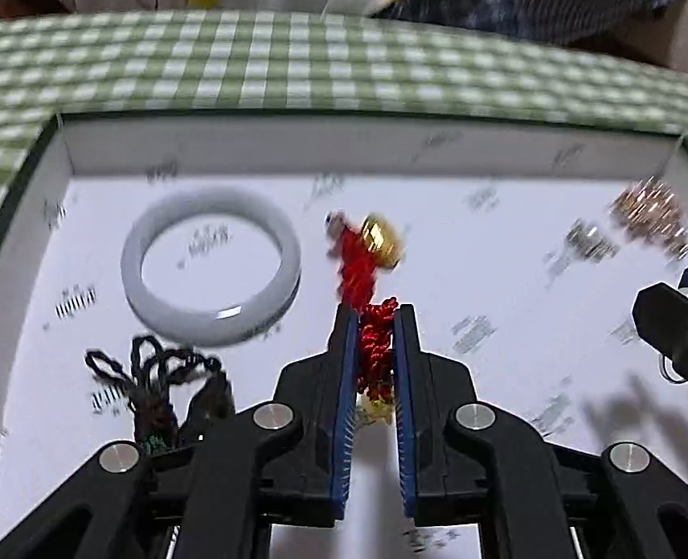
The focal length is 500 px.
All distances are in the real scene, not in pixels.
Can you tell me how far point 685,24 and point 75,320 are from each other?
5.808ft

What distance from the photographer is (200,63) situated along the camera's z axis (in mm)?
302

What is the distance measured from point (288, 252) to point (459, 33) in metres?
0.29

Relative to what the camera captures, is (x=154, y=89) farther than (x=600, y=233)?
Yes

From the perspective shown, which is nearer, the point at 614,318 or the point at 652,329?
the point at 652,329

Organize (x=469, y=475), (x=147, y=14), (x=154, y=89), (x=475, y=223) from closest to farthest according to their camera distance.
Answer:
(x=469, y=475) < (x=475, y=223) < (x=154, y=89) < (x=147, y=14)

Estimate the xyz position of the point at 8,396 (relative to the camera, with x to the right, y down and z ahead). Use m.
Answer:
(-0.116, 0.046, 0.141)

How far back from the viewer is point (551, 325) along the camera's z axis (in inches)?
7.23

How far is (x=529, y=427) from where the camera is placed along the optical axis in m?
0.08

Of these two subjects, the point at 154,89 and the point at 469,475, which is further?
the point at 154,89

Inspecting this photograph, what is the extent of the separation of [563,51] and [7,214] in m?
0.43

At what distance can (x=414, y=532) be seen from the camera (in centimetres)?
13.5

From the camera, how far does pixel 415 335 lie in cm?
10.8

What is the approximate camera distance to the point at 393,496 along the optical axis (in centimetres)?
14.2

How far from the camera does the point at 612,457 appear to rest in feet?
0.22

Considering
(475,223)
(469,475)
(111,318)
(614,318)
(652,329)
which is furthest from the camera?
(475,223)

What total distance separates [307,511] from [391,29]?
14.79 inches

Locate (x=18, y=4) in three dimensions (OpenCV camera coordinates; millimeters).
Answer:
(-1221, -926, 1310)

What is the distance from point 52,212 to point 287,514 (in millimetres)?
172

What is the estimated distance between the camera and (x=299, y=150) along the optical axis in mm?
210

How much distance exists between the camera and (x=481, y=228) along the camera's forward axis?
21.1 cm

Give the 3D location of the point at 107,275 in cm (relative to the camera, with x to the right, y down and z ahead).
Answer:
(-9.2, 0.1, 17.7)

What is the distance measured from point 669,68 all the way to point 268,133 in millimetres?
1699
